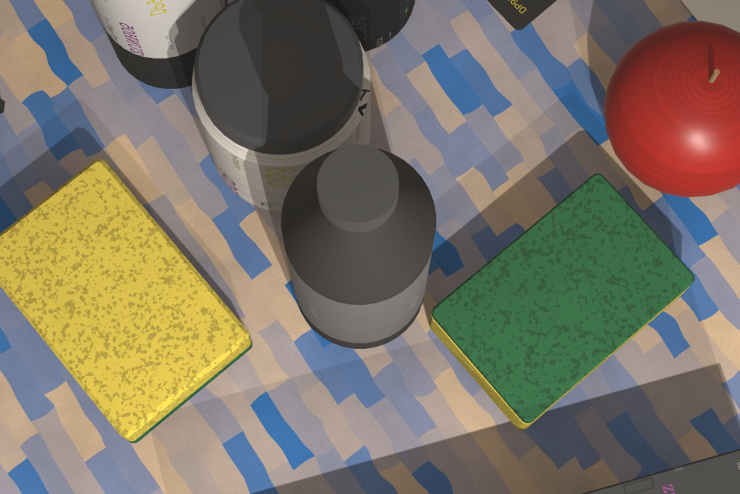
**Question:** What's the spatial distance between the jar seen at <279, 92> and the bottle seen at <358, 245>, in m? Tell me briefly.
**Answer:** Close to 0.094 metres.

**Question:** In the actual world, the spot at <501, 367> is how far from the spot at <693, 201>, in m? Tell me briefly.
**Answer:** Close to 0.134 metres.

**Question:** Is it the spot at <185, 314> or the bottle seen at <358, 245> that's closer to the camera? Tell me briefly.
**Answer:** The bottle seen at <358, 245>, I think.

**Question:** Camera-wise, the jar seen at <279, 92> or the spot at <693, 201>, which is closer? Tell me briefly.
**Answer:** That's the jar seen at <279, 92>.

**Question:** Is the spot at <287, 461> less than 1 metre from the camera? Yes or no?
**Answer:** Yes

